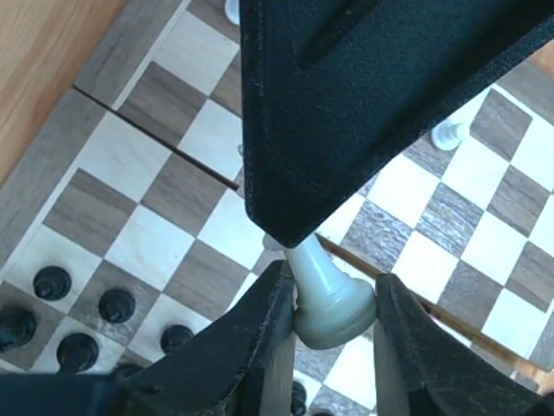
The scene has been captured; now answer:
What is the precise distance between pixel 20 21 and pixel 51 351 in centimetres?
15.8

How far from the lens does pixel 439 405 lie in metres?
0.064

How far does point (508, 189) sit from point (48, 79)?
243 mm

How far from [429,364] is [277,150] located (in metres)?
0.048

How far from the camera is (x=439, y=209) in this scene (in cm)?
31.4

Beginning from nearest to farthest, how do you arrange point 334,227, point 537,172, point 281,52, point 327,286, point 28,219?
point 281,52, point 327,286, point 28,219, point 334,227, point 537,172

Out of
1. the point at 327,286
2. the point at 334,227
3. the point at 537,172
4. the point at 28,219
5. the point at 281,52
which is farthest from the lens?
the point at 537,172

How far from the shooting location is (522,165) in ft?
1.058

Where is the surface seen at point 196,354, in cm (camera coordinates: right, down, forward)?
(-1.1, 2.1, 8.9)

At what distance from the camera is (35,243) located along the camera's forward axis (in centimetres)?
28.2

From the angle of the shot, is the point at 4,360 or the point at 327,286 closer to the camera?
the point at 327,286

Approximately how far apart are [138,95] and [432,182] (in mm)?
152

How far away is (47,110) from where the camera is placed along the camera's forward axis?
1.011ft

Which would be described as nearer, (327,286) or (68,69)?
(327,286)

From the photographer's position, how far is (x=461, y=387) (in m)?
0.074

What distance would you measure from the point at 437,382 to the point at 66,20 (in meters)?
0.287

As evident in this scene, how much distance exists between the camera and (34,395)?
1.38 inches

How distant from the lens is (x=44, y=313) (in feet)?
0.929

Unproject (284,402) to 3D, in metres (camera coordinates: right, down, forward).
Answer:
(0.002, 0.037, 0.118)

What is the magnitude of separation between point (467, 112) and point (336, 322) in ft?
0.738

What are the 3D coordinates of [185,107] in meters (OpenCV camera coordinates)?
(-0.042, -0.047, 0.292)

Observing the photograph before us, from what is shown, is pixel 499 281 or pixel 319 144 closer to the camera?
pixel 319 144

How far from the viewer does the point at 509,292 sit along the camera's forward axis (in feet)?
1.053
